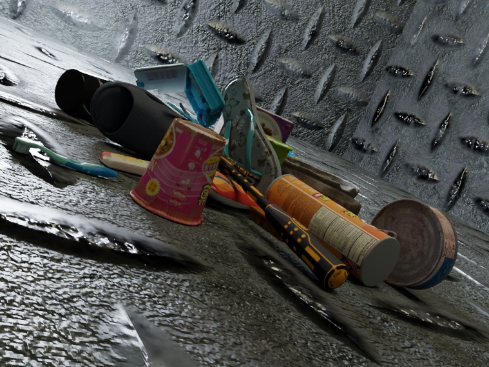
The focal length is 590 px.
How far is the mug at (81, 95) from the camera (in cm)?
108.0
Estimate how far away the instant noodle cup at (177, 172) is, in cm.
72.9
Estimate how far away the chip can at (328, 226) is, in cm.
87.7
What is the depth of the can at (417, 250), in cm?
88.5
